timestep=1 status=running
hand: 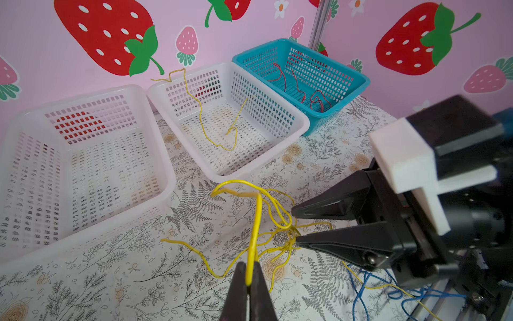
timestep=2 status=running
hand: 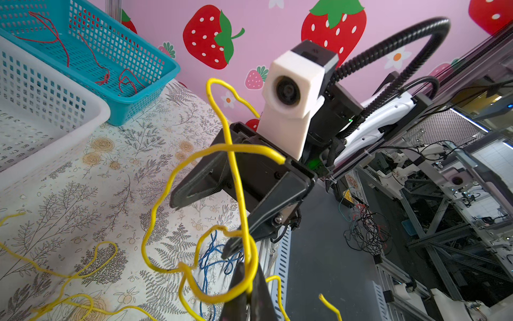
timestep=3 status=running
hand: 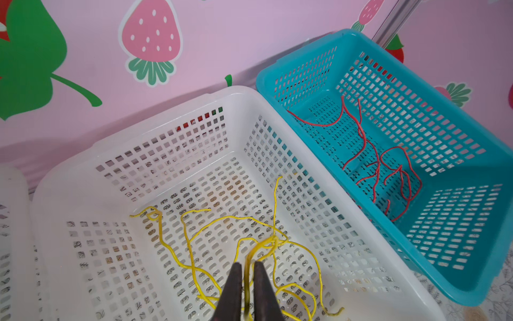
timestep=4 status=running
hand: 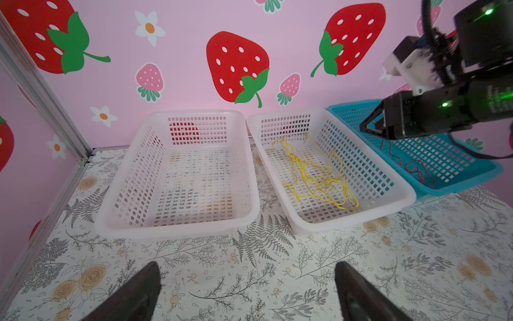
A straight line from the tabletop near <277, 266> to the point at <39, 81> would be 66.5 centimeters long.
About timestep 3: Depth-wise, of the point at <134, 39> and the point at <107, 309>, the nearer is the point at <107, 309>.
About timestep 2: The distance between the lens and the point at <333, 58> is 11.8 centimeters.
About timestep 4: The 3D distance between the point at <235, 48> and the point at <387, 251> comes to 57.2 centimeters.
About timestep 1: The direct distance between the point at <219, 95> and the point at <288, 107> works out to 25.7 centimeters.
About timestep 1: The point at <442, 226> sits 13.4 centimeters from the camera.
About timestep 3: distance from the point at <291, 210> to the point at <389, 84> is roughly 29.1 centimeters
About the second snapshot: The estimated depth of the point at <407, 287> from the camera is 66.6 centimeters.
